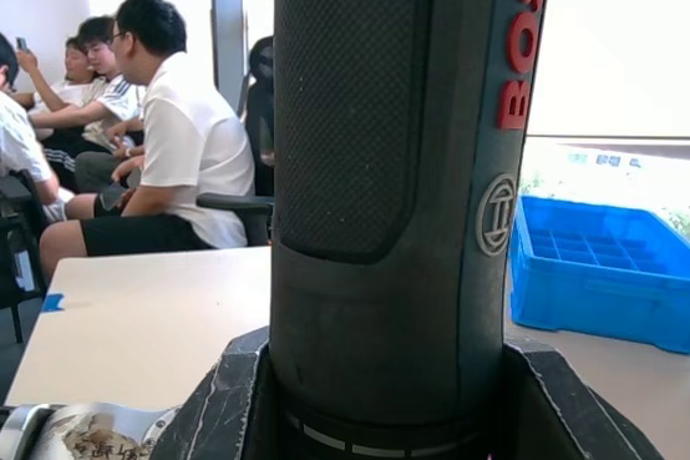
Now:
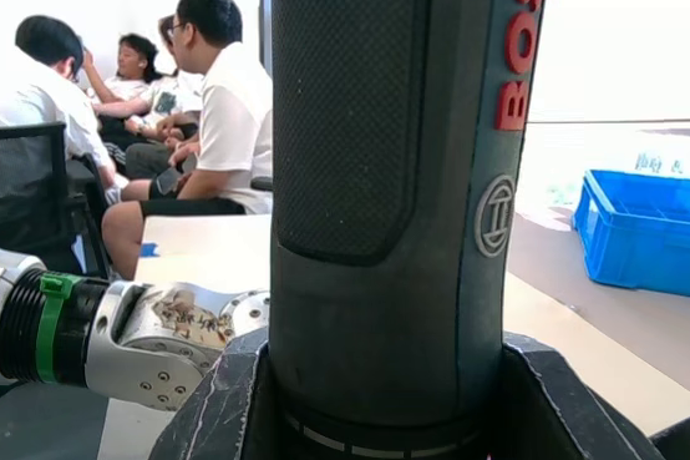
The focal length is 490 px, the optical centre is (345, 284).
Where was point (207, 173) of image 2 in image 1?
[151, 189]
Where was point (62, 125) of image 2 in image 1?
out of view
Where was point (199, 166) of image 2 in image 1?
[143, 182]
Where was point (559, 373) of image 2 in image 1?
on the gripper
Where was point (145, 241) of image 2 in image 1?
[54, 288]
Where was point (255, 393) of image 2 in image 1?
on the gripper
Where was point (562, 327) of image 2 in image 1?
hidden
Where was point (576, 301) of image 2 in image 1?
hidden
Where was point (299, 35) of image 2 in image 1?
on the gripper
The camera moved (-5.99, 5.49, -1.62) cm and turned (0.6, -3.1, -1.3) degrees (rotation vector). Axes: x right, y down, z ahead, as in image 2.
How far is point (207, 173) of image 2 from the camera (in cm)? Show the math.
Same point in image 1: (151, 189)
Lens distortion: small
Without the rotation = (151, 189) rotated by (-0.6, 3.1, 1.3) degrees = (183, 192)
Parallax in x = 183 - 207 = -24 px
Pixels from centre = 183 - 345 = -162 px
Depth = (focal length · move right - pixels from centre · move ahead) / parallax = (490 · (-5.99) - (-162) · (-1.62)) / (-24) = (-2935.1 - 262.44) / (-24) = -3197.54 / (-24) = 133.2 cm
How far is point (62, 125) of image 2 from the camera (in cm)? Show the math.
Same point in image 1: out of view, so can't triangulate
Depth ≈ 110.9 cm
